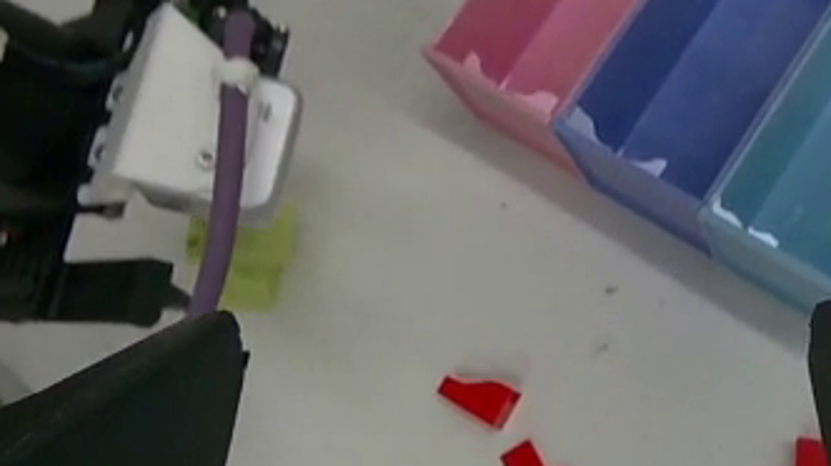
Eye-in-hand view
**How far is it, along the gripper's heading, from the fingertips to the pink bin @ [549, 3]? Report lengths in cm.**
Roughly 32.2 centimeters ahead of the tips.

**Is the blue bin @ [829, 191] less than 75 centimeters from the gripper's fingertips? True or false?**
true

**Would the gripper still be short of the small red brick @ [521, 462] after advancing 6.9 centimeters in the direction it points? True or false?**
true

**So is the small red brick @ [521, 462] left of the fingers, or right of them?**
Pretty sure it's left.

